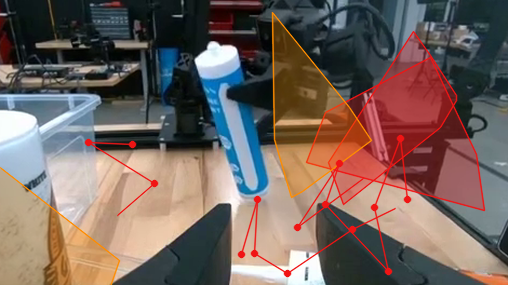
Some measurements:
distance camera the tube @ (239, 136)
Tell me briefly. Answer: 16.5 inches or so.
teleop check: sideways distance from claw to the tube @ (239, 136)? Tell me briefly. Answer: Maybe 0.7 inches to the left.
